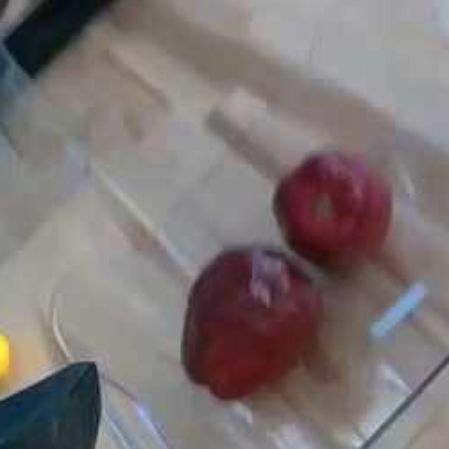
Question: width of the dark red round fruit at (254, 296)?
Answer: It measures about 0.069 m.

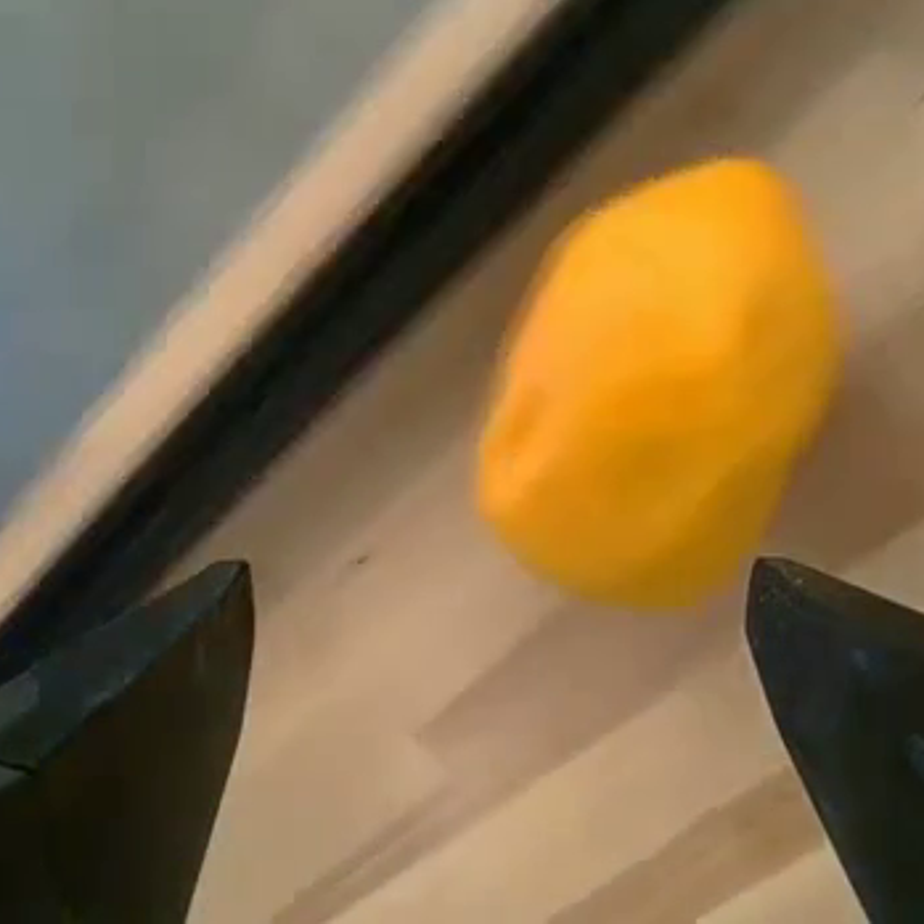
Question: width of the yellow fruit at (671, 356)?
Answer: It measures about 0.048 m.

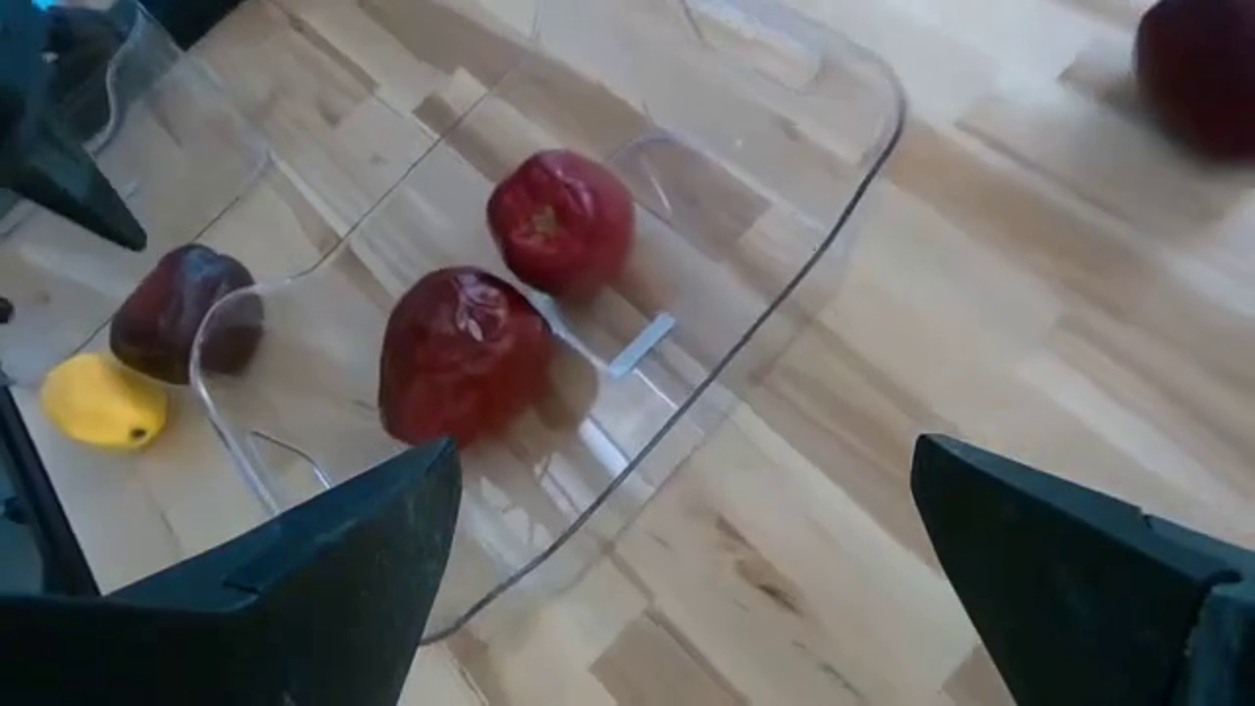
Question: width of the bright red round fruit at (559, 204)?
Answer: It measures about 0.063 m.

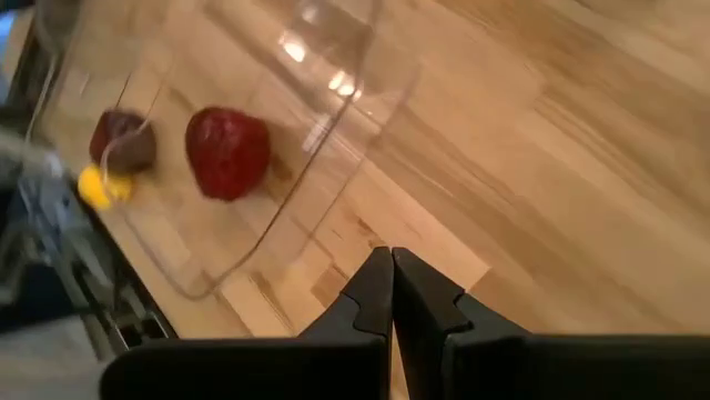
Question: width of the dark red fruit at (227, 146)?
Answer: It measures about 0.071 m.

